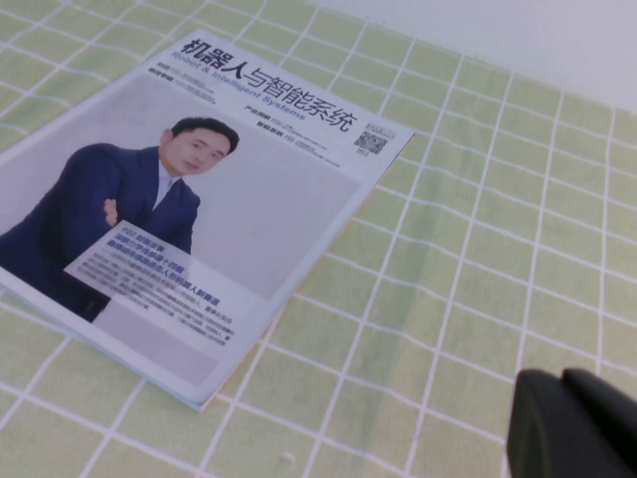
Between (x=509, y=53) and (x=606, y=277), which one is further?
(x=509, y=53)

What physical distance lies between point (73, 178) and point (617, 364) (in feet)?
1.192

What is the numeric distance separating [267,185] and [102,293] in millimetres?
136

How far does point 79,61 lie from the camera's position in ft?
1.534

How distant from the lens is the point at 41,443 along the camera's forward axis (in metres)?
0.287

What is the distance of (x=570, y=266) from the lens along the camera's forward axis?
42.1 cm

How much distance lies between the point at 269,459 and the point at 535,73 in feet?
1.449

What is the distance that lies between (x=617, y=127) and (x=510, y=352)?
0.286 m

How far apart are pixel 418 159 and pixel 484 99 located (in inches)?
4.53

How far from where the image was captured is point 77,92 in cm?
44.6

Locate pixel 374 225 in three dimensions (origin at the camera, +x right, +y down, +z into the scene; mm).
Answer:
(45, -15, 414)

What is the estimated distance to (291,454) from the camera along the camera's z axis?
303 millimetres

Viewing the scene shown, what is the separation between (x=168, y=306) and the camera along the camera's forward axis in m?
0.344

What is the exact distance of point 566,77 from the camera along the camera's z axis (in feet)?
1.826

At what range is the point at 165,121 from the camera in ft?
1.451

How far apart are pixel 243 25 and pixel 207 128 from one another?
14.7cm

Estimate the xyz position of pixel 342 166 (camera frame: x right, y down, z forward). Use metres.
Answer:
(0.024, -0.060, 0.446)

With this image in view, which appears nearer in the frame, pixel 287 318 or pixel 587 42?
pixel 287 318

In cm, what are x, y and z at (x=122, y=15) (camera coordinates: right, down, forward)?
(-16.0, -19.8, 51.6)

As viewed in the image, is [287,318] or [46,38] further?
[46,38]

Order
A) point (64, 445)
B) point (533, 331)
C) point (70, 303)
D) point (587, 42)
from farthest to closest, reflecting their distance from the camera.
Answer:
1. point (587, 42)
2. point (533, 331)
3. point (70, 303)
4. point (64, 445)

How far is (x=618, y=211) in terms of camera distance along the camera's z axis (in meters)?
0.467

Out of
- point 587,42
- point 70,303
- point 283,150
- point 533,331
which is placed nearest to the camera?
point 70,303
